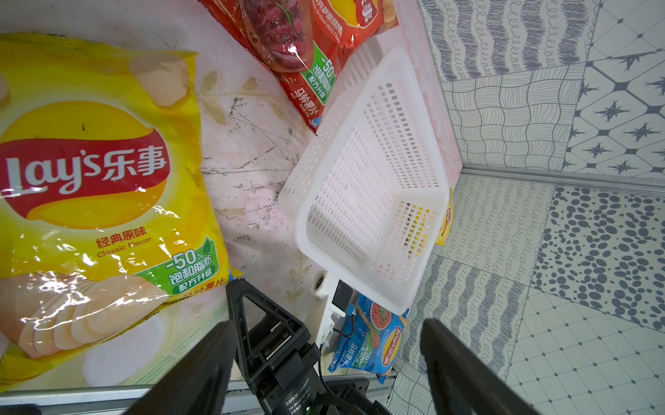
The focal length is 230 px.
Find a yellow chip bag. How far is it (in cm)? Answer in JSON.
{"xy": [112, 242], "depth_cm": 15.9}
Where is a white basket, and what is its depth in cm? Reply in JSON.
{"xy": [365, 192], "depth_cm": 45.5}
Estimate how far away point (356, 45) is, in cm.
28.0
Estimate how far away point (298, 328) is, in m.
0.236
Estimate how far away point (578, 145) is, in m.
0.618
